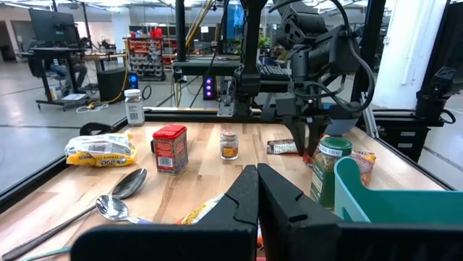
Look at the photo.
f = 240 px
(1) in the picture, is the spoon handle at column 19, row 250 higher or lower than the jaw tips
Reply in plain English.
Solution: The spoon handle at column 19, row 250 is lower in the picture.
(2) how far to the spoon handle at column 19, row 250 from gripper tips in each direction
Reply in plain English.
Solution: I can touch the spoon handle at column 19, row 250 with my fingertips by moving 0.273 m left, 0.177 m down and 0.122 m forward.
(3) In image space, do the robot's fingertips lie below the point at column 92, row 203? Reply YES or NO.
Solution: NO.
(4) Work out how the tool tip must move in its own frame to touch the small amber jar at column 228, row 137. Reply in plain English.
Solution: The TCP reaches the small amber jar at column 228, row 137 after a tool-frame translation of 0.022 m left, 0.126 m down and 0.377 m forward.
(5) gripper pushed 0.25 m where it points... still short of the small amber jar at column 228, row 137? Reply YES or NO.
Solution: YES.
